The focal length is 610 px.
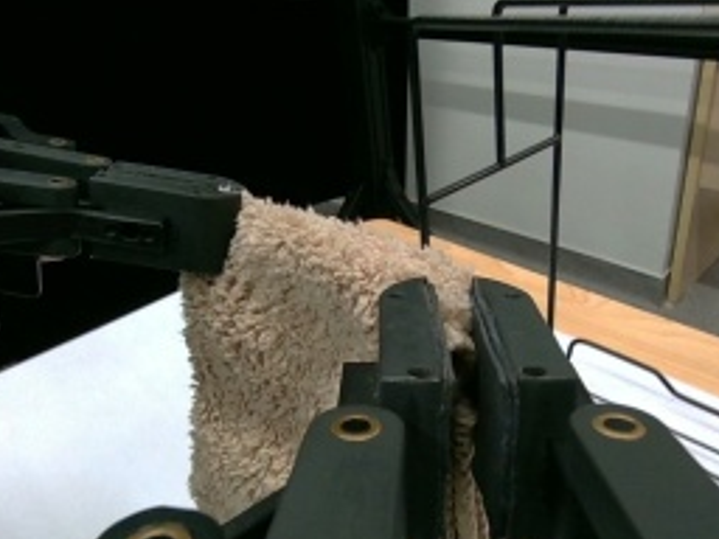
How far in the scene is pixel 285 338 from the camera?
0.560 feet

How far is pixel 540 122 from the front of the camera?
1.562m

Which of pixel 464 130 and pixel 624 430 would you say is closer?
pixel 624 430

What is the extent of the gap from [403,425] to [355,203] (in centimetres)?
165.2

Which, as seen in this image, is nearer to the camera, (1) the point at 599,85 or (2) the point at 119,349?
(2) the point at 119,349

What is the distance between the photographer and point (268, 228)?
0.177 metres

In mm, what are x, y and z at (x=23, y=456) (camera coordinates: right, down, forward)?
(-231, 129, 429)

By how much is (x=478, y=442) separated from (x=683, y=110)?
4.711 feet

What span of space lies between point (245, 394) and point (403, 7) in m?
1.484

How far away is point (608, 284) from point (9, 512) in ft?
4.965

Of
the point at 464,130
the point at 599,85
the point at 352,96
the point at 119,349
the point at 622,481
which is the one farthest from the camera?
the point at 464,130

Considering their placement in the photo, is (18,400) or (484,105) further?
(484,105)

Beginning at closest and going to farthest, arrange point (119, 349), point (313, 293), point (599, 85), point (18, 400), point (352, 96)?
point (313, 293)
point (18, 400)
point (119, 349)
point (599, 85)
point (352, 96)

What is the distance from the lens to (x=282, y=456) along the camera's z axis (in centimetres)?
17.5

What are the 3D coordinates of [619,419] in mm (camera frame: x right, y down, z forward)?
(30, 17, 68)

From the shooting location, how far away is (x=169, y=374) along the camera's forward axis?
0.491 metres

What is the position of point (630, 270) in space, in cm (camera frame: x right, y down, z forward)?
(70.4, 0.4, 154.6)

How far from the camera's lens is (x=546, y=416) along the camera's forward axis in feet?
0.248

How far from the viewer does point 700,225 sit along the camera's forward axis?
146.5 centimetres

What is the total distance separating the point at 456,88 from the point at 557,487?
5.731 feet

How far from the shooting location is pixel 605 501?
0.190ft

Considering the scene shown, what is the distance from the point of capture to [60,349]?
0.541m

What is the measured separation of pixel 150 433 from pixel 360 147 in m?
1.280
